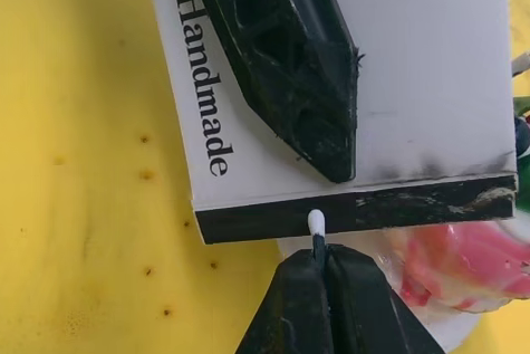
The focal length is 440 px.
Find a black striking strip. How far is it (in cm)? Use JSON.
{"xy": [477, 200], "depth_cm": 9.9}
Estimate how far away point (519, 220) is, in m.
0.135
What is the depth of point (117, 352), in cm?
13.9
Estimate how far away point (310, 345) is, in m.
0.066
